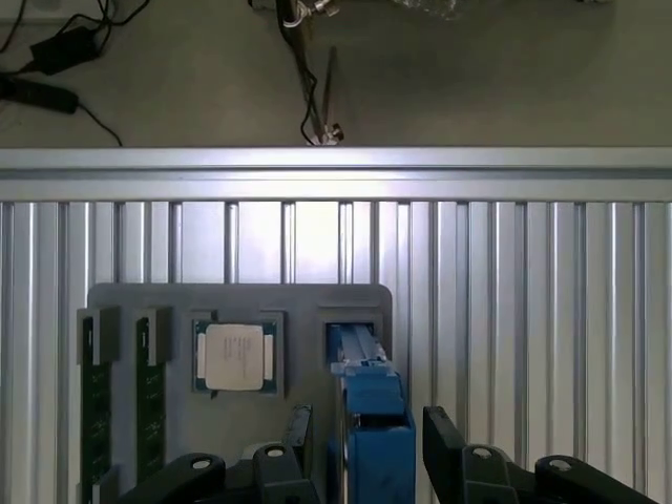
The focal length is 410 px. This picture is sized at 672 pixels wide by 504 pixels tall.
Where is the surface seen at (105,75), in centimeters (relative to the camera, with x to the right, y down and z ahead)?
(-64.2, -50.8, 114.3)

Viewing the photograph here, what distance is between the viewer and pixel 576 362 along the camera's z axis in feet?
0.908

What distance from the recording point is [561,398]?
27.6 cm

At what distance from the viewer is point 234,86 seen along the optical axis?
114.3 cm

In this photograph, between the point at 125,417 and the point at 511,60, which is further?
the point at 511,60

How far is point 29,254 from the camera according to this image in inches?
11.27

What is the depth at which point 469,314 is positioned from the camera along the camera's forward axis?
27.9cm

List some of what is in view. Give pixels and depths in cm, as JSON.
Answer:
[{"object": "slatted aluminium table", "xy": [526, 294], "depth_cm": 27.9}, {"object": "small square silver chip", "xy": [234, 355], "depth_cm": 25.9}, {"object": "tray", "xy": [305, 305], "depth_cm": 27.3}]

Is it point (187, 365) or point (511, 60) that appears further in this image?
point (511, 60)

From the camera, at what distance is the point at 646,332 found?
0.908 ft

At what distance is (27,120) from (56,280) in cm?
116.4

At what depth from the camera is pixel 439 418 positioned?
0.440 ft

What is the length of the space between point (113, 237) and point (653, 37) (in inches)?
57.12

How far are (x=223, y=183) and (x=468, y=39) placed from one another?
110.6cm

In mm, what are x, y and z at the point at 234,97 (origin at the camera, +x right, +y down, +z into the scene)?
(-279, -443, 1142)

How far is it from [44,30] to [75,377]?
1270mm

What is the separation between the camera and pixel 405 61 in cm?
113.3
